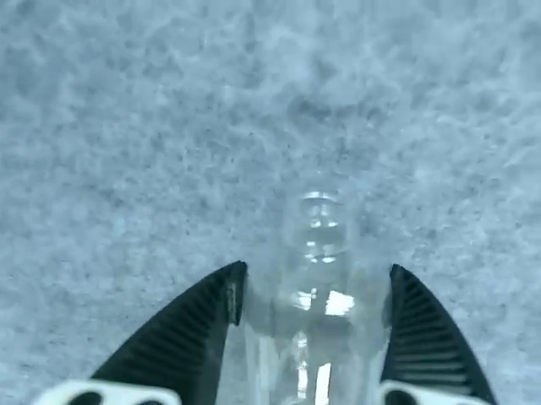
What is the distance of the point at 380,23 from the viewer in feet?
0.299

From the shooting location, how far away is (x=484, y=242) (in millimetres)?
115

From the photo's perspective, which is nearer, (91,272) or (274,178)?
(274,178)

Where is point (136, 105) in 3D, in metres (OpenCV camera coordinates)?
(-0.040, -0.027, 0.107)

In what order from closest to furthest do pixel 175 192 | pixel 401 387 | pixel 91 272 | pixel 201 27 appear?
1. pixel 401 387
2. pixel 201 27
3. pixel 175 192
4. pixel 91 272

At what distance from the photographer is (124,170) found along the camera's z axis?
117 mm

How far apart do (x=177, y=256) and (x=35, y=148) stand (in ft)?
0.180

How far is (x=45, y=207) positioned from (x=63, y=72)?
47 mm

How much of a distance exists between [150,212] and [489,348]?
127 millimetres

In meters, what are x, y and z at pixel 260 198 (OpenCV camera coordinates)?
(-0.006, -0.001, 0.116)

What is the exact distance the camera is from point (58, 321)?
0.154 m

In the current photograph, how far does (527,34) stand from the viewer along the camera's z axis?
8.9 centimetres

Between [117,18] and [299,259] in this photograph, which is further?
[299,259]

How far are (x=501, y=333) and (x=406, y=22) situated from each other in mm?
108

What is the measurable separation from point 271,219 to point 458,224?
0.056 m

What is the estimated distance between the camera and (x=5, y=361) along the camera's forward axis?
17.2 cm

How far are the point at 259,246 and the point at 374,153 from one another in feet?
0.152

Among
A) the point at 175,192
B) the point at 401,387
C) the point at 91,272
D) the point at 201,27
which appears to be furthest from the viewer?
the point at 91,272

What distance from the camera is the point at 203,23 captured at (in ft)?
0.313

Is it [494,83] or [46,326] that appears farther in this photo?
[46,326]

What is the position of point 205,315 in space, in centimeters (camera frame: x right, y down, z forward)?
(-1.9, 2.9, 9.9)

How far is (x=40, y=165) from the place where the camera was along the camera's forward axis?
120 mm

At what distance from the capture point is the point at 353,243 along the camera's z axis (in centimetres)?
11.7
